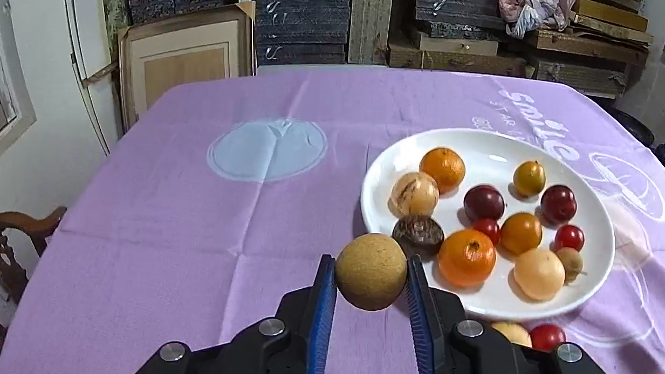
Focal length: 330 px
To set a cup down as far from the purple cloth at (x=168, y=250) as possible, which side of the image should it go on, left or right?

Right

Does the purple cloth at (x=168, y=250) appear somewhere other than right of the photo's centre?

Yes

